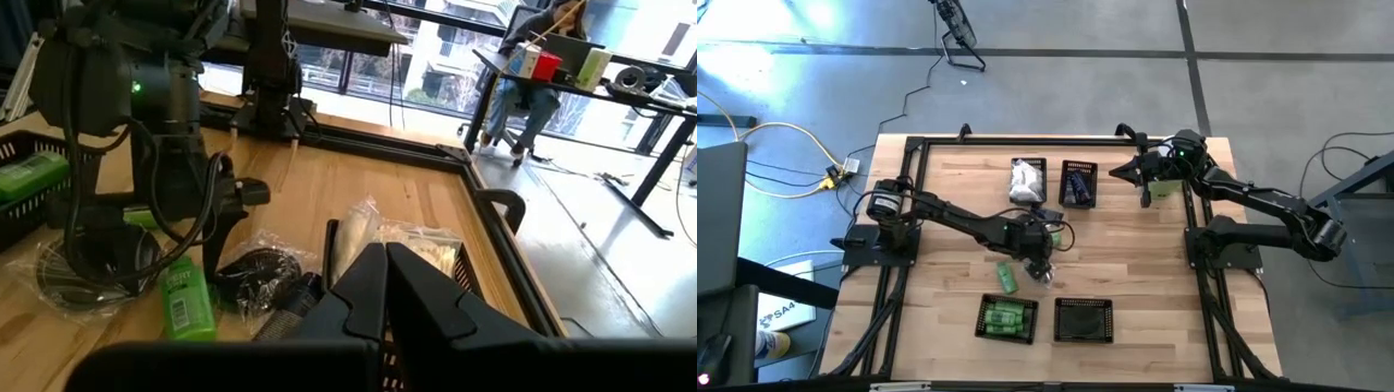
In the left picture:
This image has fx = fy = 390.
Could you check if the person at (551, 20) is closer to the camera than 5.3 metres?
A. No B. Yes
B
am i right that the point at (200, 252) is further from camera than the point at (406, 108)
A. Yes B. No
B
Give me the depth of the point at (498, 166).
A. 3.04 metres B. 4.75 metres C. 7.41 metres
A
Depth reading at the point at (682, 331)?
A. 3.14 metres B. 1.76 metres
B
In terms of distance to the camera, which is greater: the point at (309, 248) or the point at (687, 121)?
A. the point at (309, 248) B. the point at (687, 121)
B
